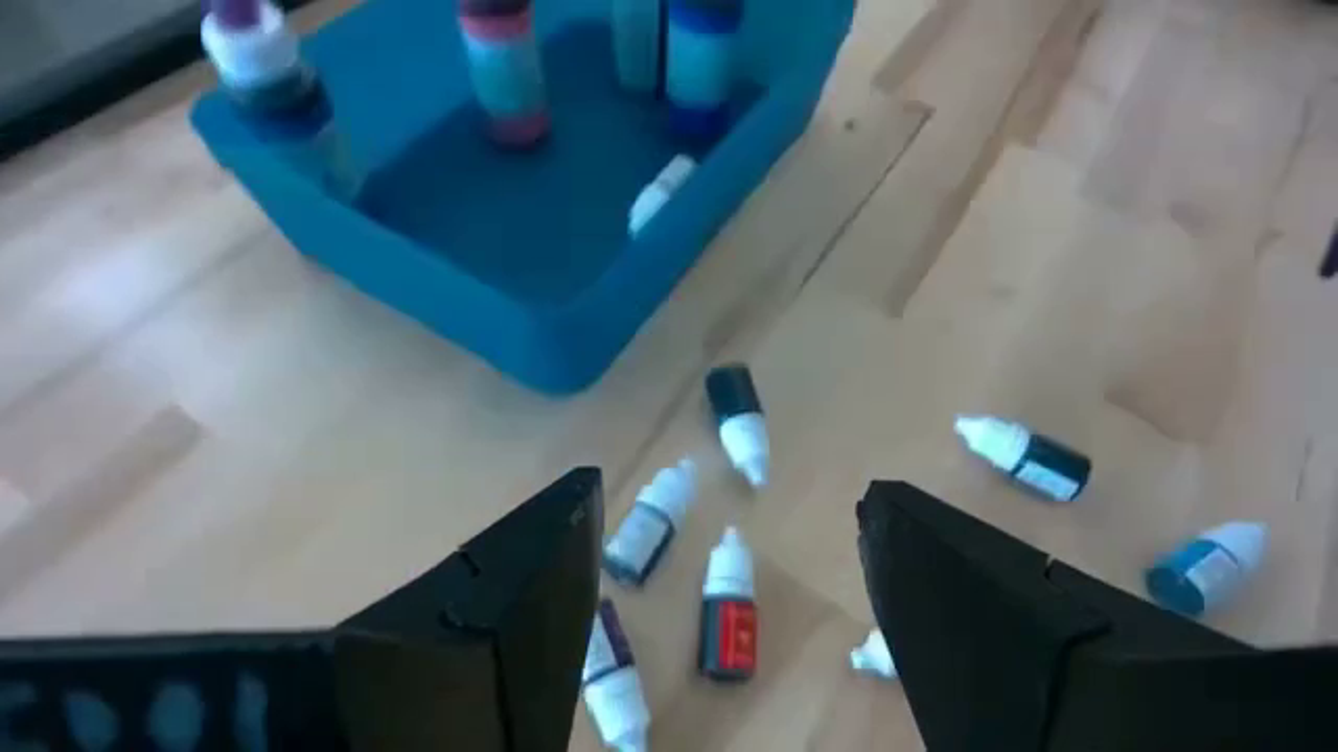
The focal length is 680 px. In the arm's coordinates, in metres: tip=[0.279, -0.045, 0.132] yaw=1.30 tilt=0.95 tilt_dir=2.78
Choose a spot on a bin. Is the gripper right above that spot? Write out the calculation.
Bin: at (440, 157)
Spot straight below the gripper: (656, 675)
Offset right in the image: about -0.120 m
Offset up in the image: about 0.257 m
Image right, in the arm's axes = (cos(yaw), sin(yaw)) = (cos(1.30), sin(1.30)) = (0.267, 0.964)
Image up, in the arm's axes = (-sin(yaw), cos(yaw)) = (-0.964, 0.267)
Move = offset right * image right + offset up * image up = -0.120 * (0.267, 0.964) + 0.257 * (-0.964, 0.267) = (-0.280, -0.047) m
Target = tip + move = (0.279, -0.045) + (-0.280, -0.047) = (-0.001, -0.092) m
Length of the move = sqrt((-0.280)^2 + (-0.047)^2) = 0.284 m
Lined up (within 0.02 m)? 0.284 >= 0.02, so no
